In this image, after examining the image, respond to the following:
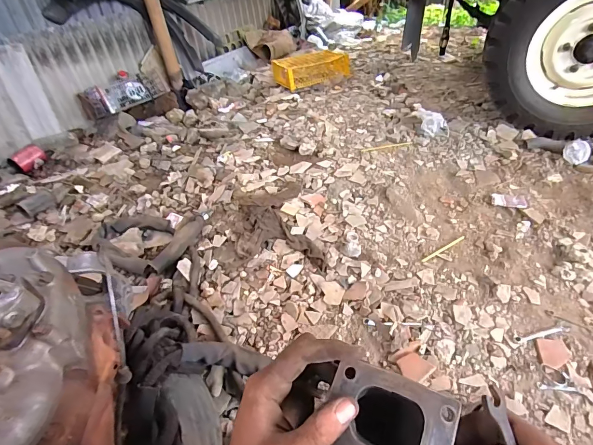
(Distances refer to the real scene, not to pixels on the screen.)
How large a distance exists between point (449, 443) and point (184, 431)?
25.35 inches

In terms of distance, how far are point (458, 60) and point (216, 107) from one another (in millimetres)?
1700

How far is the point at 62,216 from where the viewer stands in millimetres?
1586

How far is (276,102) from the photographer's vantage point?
7.424ft

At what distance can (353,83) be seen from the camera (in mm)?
2369

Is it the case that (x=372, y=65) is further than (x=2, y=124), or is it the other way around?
(x=372, y=65)

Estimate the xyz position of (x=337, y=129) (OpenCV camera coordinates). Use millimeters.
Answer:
(222, -490, 1914)

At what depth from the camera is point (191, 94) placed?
7.516 ft

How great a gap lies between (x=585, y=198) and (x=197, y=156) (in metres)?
1.687

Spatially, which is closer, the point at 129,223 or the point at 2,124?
the point at 129,223

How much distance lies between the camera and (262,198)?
1.485 m

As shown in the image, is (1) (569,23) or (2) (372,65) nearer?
(1) (569,23)

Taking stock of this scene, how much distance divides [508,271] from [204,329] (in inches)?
37.12

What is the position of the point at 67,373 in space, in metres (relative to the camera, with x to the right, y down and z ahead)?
(-0.281, 0.186, 0.467)

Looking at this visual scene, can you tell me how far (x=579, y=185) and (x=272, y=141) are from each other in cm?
135.7

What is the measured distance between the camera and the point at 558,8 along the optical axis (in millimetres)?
1329

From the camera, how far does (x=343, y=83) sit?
2.383 metres

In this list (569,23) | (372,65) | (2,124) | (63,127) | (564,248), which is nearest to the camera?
(564,248)

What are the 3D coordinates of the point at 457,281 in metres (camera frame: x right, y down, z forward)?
(0.492, 0.181, 1.088)

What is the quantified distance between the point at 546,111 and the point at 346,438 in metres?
1.812

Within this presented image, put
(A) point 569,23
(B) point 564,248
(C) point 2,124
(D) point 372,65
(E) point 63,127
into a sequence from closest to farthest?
(B) point 564,248
(A) point 569,23
(C) point 2,124
(E) point 63,127
(D) point 372,65

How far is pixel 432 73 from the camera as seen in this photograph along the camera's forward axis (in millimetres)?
2362

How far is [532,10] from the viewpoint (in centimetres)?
135.0
